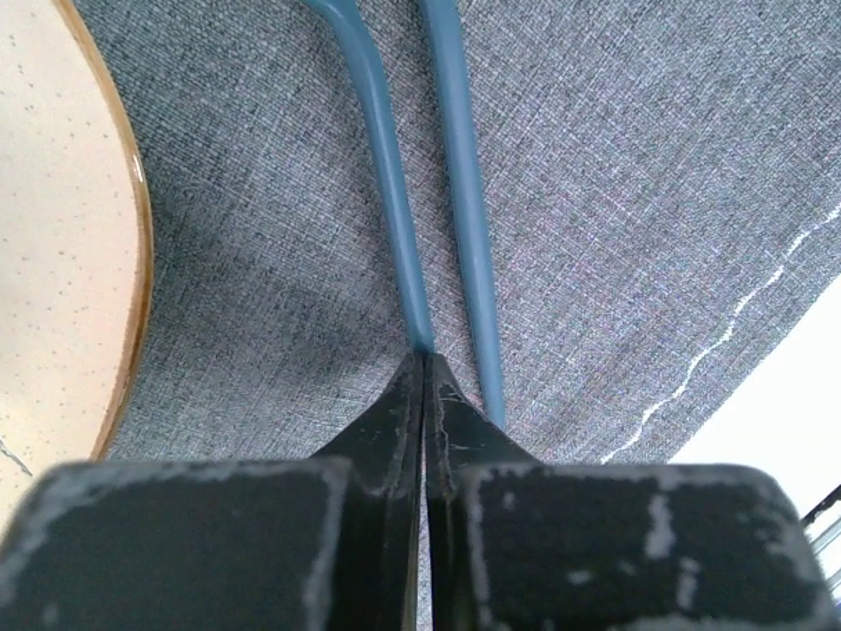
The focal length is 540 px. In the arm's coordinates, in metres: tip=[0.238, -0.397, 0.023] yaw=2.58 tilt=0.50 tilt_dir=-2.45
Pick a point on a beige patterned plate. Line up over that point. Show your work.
Beige patterned plate: pixel (65, 195)
Where the gripper would land: (423, 367)
Gap right in the picture ≈ -0.074 m
Gap up in the picture ≈ 0.053 m
Picture right, in the arm's axes = (cos(yaw), sin(yaw)) = (cos(2.58), sin(2.58)) = (-0.846, 0.533)
Picture up, in the arm's axes = (-sin(yaw), cos(yaw)) = (-0.533, -0.846)
Move = gap right × picture right + gap up × picture up = -0.074 × (-0.846, 0.533) + 0.053 × (-0.533, -0.846) = (0.034, -0.084) m
New position = tip + move = (0.238, -0.397) + (0.034, -0.084) = (0.272, -0.481) m
Distance to move = √(0.034² + (-0.084)²) = 0.091 m
Lined up before the move (within 0.02 m)? 0.091 ≥ 0.02, so no
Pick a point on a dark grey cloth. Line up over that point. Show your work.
Dark grey cloth: pixel (671, 115)
Where the gripper would land: (423, 367)
Gap right in the picture ≈ 0.067 m
Gap up in the picture ≈ 0.065 m
Picture right, in the arm's axes = (cos(yaw), sin(yaw)) = (cos(2.58), sin(2.58)) = (-0.846, 0.533)
Picture up, in the arm's axes = (-sin(yaw), cos(yaw)) = (-0.533, -0.846)
Move = gap right × picture right + gap up × picture up = 0.067 × (-0.846, 0.533) + 0.065 × (-0.533, -0.846) = (-0.091, -0.019) m
New position = tip + move = (0.238, -0.397) + (-0.091, -0.019) = (0.147, -0.416) m
Distance to move = √((-0.091)² + (-0.019)²) = 0.093 m
Lined up before the move (within 0.02 m)? 0.093 ≥ 0.02, so no
